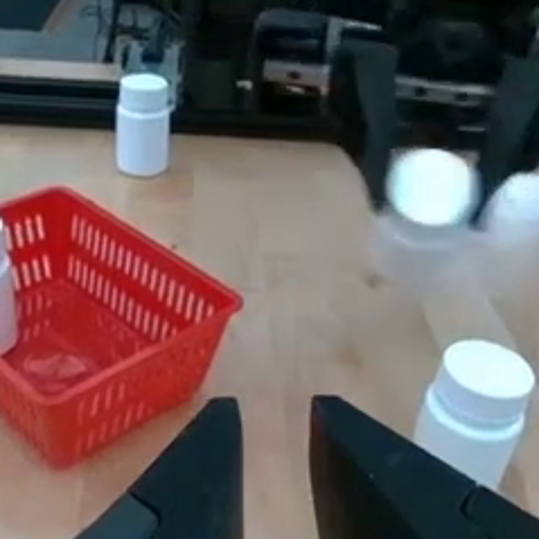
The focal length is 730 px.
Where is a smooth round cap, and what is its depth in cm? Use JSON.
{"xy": [483, 384], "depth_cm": 28.4}
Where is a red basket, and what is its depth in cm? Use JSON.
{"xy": [122, 310], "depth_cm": 40.8}
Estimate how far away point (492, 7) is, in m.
0.329
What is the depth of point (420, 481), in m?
0.076
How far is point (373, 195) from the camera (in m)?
0.305
